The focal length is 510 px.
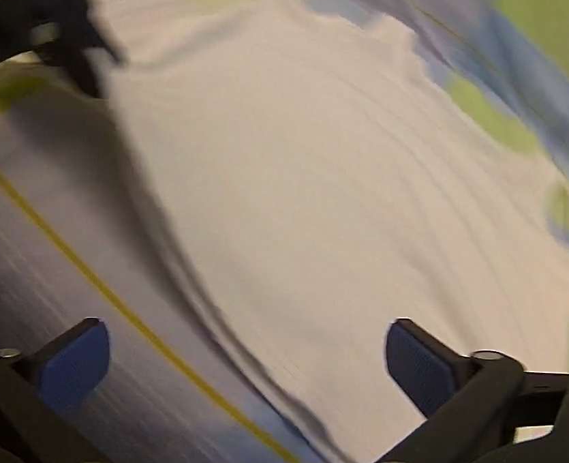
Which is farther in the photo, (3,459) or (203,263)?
(203,263)

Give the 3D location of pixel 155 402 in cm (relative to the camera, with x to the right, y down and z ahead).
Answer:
(-4.7, 6.4, 17.8)

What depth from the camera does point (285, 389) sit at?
186 millimetres

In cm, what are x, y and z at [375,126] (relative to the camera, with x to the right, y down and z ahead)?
(6.1, -6.9, 33.2)

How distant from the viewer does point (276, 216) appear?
0.23 m

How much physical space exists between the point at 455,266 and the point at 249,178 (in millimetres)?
126

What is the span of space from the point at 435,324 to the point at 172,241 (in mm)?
131

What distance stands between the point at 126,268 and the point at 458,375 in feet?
0.44

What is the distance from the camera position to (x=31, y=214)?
0.18 m

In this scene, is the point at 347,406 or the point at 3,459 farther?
the point at 347,406

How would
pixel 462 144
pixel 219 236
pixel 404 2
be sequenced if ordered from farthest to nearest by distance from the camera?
1. pixel 404 2
2. pixel 462 144
3. pixel 219 236

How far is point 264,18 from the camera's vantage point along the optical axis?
1.196 ft

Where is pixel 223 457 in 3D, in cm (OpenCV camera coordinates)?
(-2.2, 8.5, 17.7)

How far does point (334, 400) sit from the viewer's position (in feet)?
0.63

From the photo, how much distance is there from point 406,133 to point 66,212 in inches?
9.67

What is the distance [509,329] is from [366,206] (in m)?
0.11

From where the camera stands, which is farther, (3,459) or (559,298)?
(559,298)

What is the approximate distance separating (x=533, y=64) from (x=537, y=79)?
19mm

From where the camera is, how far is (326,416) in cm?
18.6

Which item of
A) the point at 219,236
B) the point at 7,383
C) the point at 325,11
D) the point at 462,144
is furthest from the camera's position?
the point at 325,11

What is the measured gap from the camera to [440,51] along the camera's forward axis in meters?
0.56

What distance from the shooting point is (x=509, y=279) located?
0.30 meters

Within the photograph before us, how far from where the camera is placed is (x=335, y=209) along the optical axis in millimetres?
254
